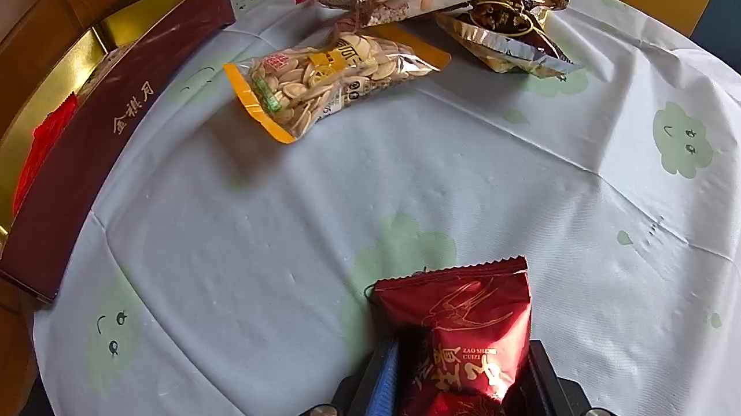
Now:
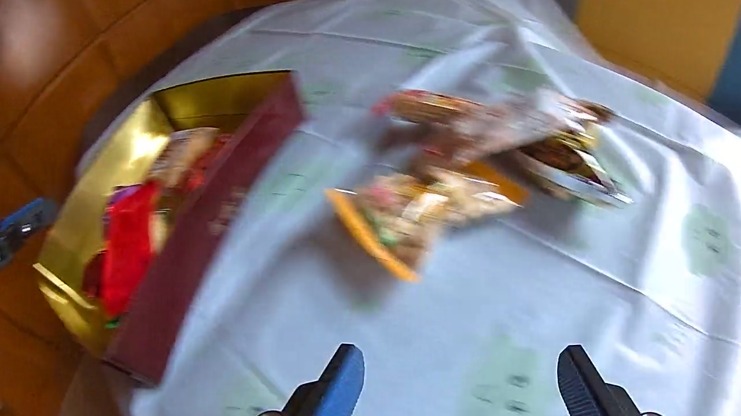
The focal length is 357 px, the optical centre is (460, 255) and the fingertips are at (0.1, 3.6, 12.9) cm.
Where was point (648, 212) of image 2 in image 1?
[609, 99]
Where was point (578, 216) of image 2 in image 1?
[518, 92]
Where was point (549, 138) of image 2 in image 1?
[484, 1]
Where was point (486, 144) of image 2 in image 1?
[404, 6]
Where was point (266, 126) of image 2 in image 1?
[187, 25]
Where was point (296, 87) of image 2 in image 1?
out of view
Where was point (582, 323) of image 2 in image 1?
[518, 211]
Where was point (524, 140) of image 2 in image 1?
[453, 1]
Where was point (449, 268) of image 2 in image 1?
[346, 137]
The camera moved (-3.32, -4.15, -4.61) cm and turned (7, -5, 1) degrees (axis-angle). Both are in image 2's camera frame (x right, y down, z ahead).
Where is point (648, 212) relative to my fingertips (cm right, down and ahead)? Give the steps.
Same point in image 1: (609, 99)
Lens distortion: too large to triangulate
Depth by eye: about 23.3 cm
Right of the camera: about 13.7 cm
Down from the camera: about -3.2 cm
From the fingertips = (right, down, depth) - fingertips = (13.7, -3.2, 23.3) - (0.1, 3.6, 12.9) = (13.6, -6.8, 10.4) cm
Between the fingers? no
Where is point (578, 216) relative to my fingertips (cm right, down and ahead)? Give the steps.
Same point in image 1: (518, 92)
Lens distortion: too large to triangulate
Depth by eye: about 23.1 cm
Right of the camera: about 8.0 cm
Down from the camera: about -2.6 cm
From the fingertips = (right, down, depth) - fingertips = (8.0, -2.6, 23.1) - (0.1, 3.6, 12.9) = (7.9, -6.2, 10.2) cm
Between the fingers? no
